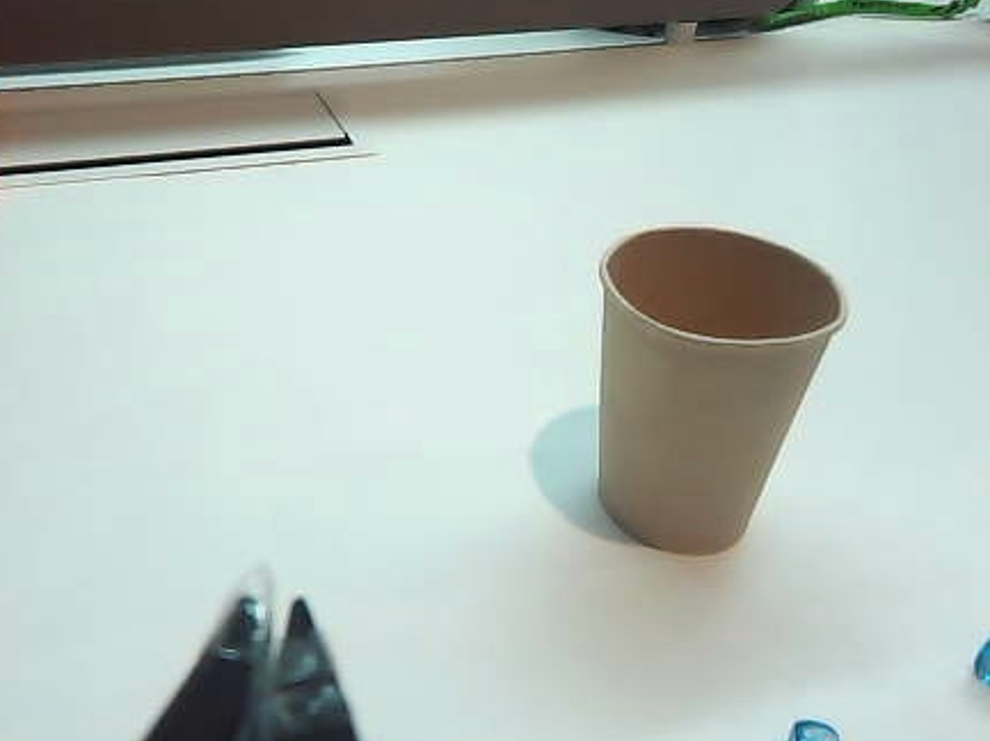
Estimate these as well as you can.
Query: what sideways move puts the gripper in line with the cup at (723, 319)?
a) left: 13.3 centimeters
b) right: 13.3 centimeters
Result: b) right: 13.3 centimeters
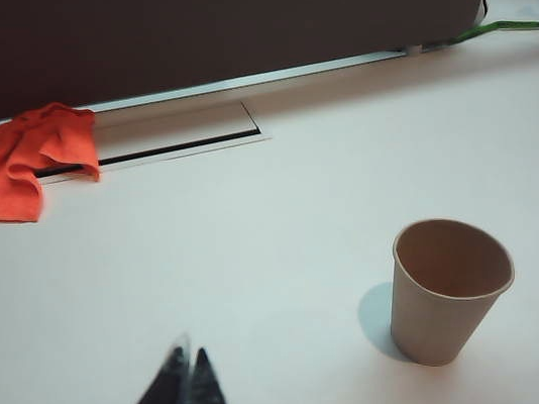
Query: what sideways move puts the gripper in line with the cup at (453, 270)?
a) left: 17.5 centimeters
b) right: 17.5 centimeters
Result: b) right: 17.5 centimeters
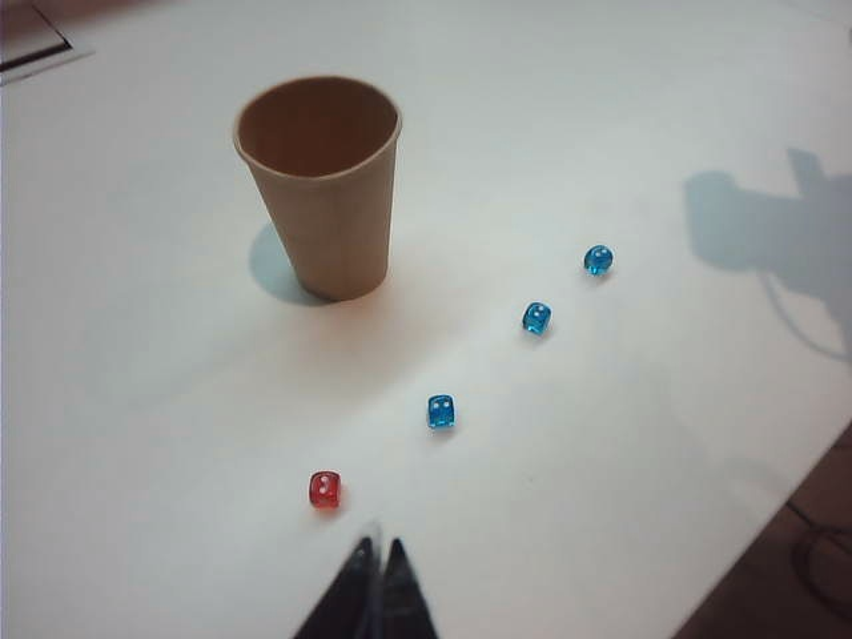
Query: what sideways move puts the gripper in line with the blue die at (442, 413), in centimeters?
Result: Right: 1.0 centimeters.
